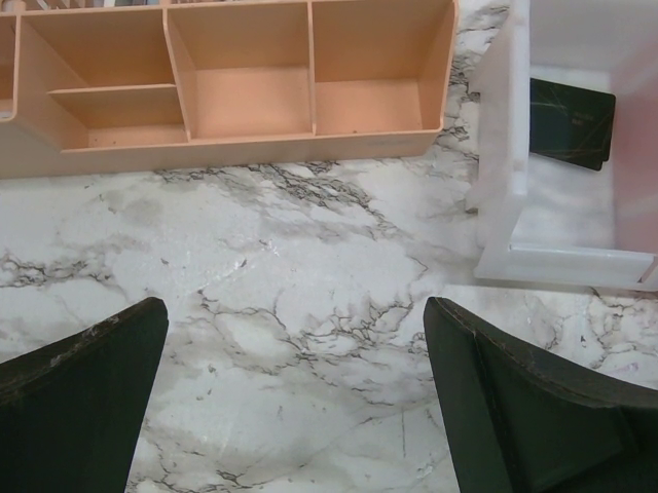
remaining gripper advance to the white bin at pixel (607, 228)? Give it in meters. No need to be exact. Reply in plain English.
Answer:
Ignoring sideways offset, the white bin at pixel (607, 228) is ahead of the fingertips along the gripper's pointing direction by 0.13 m.
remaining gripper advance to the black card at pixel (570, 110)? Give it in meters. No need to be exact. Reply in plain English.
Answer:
Ignoring sideways offset, the black card at pixel (570, 110) is ahead of the fingertips along the gripper's pointing direction by 0.21 m.
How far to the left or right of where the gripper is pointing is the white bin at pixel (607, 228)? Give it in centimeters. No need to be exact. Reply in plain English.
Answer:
For the fingers to line up with the white bin at pixel (607, 228), the hand should shift 22 cm to the right.
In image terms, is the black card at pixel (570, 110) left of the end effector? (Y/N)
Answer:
N
